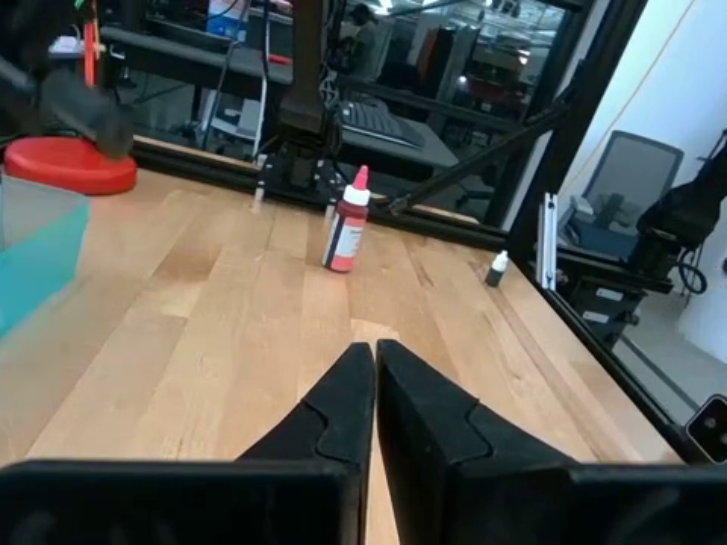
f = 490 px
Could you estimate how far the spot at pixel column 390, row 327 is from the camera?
Its depth is about 47.5 cm.
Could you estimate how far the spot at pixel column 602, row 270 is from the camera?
Its depth is about 83.2 cm.
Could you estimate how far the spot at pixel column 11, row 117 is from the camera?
Its depth is about 24.7 cm.
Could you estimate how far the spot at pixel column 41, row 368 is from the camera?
Its depth is about 29.4 cm.
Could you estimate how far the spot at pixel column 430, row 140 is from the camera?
Its depth is about 124.6 cm.
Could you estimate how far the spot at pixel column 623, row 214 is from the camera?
Its depth is about 341.2 cm.
